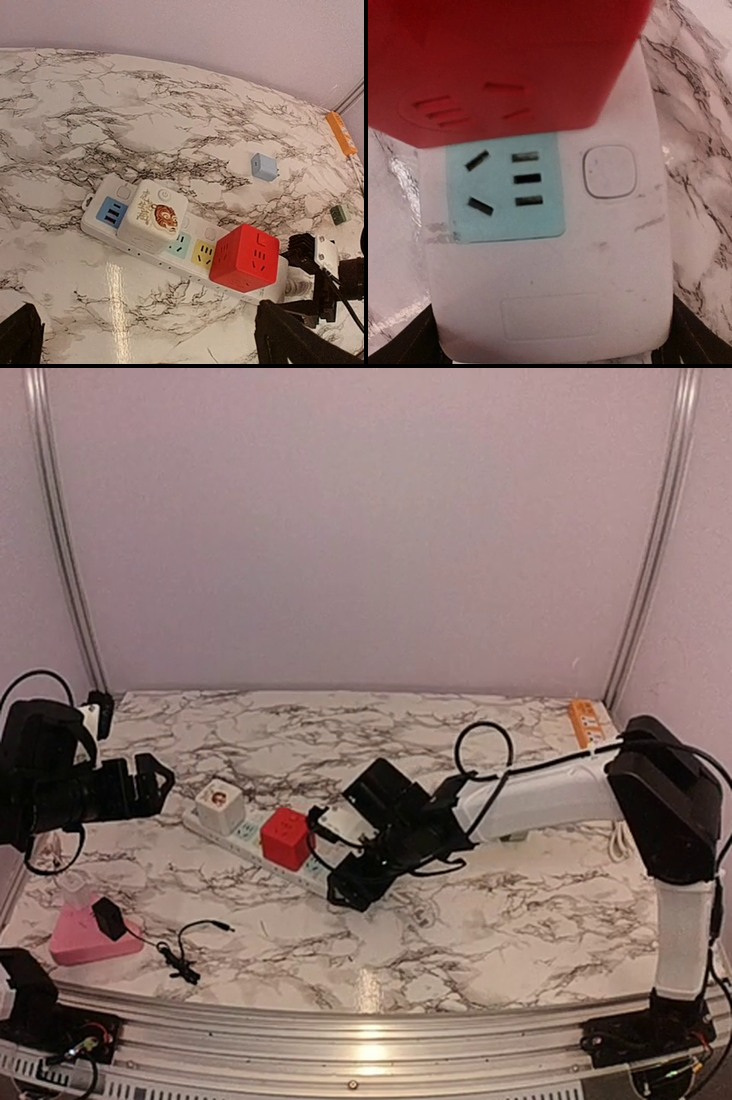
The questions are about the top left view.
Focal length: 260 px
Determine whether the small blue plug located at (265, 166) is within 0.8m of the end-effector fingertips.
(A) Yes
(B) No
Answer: A
